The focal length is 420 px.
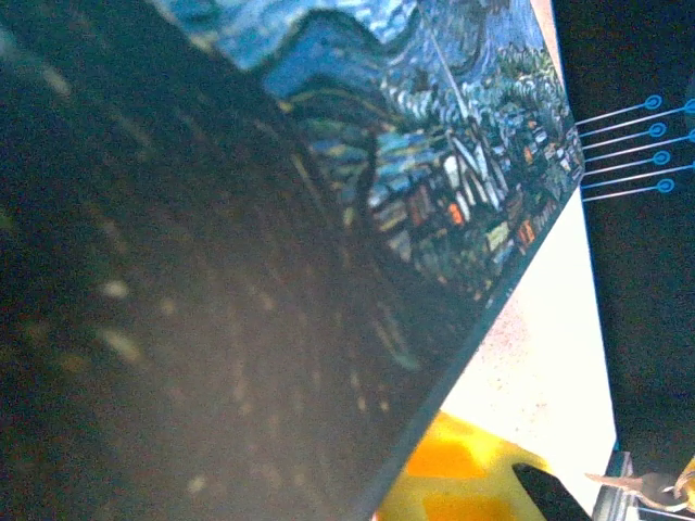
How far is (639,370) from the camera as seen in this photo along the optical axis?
583 mm

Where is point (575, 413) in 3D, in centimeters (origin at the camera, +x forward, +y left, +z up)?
(41.2, -22.4, -15.1)

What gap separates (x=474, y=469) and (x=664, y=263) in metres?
0.639

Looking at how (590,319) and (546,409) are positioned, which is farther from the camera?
(590,319)

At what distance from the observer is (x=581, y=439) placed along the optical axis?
0.418 metres

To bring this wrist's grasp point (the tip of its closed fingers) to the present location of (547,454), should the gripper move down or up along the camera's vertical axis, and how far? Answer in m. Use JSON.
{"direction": "down", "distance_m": 0.122}

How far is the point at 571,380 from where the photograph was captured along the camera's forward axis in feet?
1.367

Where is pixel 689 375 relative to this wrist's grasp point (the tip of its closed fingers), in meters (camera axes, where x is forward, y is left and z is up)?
(0.456, -0.447, -0.117)

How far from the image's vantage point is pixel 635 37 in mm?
555

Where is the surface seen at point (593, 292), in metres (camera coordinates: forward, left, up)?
(0.544, -0.319, -0.042)

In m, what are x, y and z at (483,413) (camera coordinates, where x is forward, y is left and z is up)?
(0.254, -0.082, -0.093)

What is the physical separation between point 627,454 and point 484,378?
0.506 meters

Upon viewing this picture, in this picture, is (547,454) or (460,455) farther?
(547,454)

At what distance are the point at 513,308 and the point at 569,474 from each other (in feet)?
0.608

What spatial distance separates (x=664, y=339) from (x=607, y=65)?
1.251ft

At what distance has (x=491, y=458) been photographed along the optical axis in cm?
6.4

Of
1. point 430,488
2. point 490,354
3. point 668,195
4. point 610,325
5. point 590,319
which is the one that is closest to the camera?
point 430,488

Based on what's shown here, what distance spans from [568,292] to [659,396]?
0.274 metres

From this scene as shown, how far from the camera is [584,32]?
1.937 ft

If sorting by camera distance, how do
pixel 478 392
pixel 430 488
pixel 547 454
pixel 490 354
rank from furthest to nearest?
pixel 547 454 > pixel 490 354 > pixel 478 392 > pixel 430 488

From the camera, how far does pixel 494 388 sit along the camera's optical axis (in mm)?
270

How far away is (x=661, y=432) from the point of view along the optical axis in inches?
22.52

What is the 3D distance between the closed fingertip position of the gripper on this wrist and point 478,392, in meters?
0.181

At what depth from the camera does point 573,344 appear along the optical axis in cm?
44.0

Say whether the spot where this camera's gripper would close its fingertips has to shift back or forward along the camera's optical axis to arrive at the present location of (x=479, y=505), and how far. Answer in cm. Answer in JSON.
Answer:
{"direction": "back", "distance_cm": 3.7}

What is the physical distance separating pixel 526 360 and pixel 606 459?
0.291m
